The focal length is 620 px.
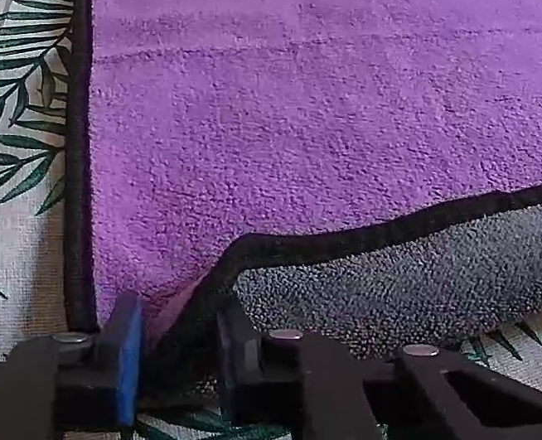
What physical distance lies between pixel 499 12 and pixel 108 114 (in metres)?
0.20

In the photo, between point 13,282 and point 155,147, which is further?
point 155,147

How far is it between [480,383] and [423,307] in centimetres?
7.7

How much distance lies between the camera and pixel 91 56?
0.794ft

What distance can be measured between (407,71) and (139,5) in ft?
0.41

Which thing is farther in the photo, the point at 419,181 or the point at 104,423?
the point at 419,181

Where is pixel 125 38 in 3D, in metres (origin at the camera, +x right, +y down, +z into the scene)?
(-0.062, -0.078, 0.252)

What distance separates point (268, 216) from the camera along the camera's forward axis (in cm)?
19.7

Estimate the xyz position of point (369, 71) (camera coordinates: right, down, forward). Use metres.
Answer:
(0.042, -0.060, 0.249)

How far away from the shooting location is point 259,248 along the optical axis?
0.16 m

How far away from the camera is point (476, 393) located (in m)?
0.09

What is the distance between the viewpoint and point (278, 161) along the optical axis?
0.21m

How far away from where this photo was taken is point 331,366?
96 mm

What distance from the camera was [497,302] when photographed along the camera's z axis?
0.573ft

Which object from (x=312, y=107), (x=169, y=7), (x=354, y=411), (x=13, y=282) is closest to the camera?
(x=354, y=411)

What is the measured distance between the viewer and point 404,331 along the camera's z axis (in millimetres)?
162

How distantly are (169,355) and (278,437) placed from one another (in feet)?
0.12

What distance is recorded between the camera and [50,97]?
0.762 feet

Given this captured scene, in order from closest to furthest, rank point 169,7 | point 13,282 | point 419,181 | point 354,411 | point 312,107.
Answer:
1. point 354,411
2. point 13,282
3. point 419,181
4. point 312,107
5. point 169,7

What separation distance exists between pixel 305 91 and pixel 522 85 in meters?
0.10

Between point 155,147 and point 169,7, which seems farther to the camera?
point 169,7

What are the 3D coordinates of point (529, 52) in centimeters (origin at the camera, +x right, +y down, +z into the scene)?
(12.5, -7.6, 26.8)

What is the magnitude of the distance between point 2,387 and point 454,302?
12.7 cm
